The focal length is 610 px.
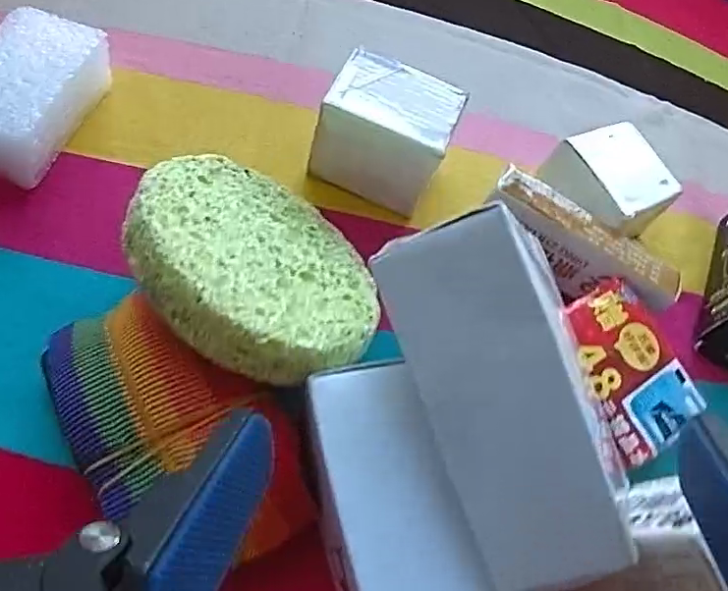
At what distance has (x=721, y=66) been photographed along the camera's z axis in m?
0.340

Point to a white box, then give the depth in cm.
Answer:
[410,523], 13.5 cm

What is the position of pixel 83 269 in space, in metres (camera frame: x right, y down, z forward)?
(-0.093, -0.007, 0.184)

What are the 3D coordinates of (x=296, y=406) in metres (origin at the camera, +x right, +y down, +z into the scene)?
(-0.018, 0.029, 0.154)

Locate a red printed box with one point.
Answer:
[621, 366]

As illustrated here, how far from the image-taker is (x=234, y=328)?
13.5cm

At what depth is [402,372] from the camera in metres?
0.150

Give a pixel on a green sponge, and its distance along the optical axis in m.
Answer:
(248, 268), 0.150 m

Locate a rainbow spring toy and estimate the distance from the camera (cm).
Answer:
[144, 405], 14.0 cm

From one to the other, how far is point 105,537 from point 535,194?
0.170 metres

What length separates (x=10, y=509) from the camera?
0.149 m

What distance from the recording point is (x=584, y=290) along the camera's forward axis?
0.211m

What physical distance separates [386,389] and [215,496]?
62mm

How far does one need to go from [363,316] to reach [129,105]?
130 millimetres

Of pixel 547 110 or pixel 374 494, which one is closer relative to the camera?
pixel 374 494

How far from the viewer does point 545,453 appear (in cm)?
12.1

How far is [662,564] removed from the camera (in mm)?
124

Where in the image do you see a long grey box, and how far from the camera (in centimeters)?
(503, 405), 12.6 centimeters

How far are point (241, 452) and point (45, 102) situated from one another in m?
0.141

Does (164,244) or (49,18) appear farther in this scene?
(49,18)

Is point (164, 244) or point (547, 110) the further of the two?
point (547, 110)

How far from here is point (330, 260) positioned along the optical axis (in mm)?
172
